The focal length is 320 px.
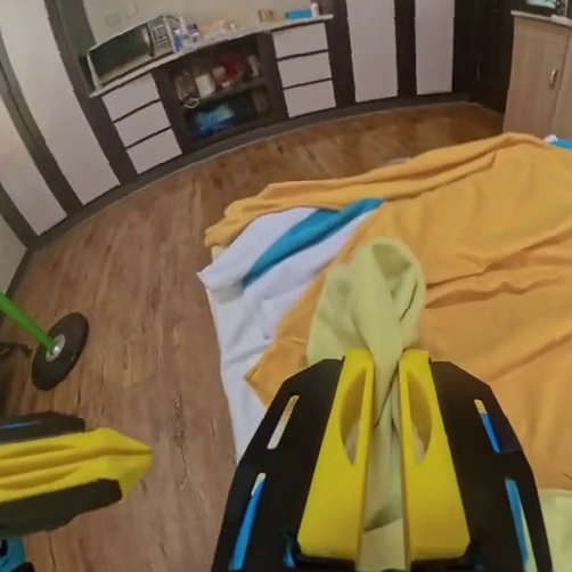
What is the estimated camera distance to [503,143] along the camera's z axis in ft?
1.375

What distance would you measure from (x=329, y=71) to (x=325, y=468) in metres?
2.782

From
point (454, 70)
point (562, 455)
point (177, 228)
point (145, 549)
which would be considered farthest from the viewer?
point (454, 70)

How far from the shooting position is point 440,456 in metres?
0.062

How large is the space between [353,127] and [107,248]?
1907mm

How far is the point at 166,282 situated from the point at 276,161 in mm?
1113

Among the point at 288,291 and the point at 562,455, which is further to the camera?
the point at 288,291

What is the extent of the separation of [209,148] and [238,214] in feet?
7.545

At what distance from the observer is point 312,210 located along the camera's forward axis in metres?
0.421

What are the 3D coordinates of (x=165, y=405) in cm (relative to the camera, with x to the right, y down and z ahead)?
(-44.1, 39.0, 106.1)

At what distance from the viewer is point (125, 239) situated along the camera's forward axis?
2.022 metres

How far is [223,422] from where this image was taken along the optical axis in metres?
0.942

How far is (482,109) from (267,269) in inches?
113.42

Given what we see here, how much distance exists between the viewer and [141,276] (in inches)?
65.10

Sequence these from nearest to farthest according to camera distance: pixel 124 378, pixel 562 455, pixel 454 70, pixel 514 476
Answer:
pixel 514 476
pixel 562 455
pixel 124 378
pixel 454 70

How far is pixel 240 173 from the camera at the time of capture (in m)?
2.139

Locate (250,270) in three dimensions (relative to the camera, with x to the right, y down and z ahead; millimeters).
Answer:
(-45, -20, 406)

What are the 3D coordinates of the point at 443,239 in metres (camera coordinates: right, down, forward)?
(0.162, -0.054, 0.311)

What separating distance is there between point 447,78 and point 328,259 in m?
2.939

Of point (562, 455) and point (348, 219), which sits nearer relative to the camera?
point (562, 455)

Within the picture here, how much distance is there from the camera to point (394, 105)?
2435mm

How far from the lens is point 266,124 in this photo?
246.8cm

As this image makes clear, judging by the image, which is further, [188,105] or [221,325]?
[188,105]
